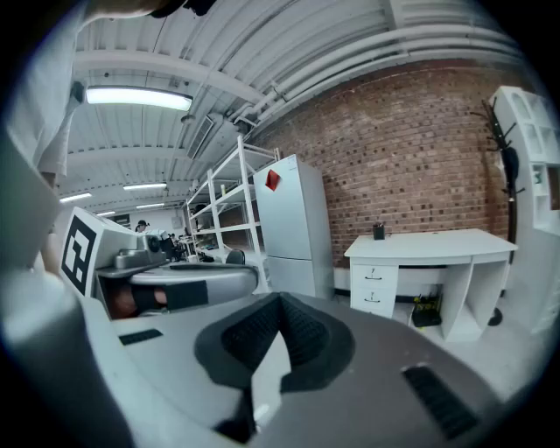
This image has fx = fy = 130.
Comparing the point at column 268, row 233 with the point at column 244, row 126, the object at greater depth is the point at column 244, row 126.
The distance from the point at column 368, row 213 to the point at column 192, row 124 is 9.8 feet.
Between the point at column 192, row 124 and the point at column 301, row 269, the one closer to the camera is the point at column 301, row 269.
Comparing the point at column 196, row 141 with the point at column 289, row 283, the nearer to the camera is the point at column 289, row 283.
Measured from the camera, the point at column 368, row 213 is 3.9 feet away.
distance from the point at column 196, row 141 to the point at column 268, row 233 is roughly 7.1 feet
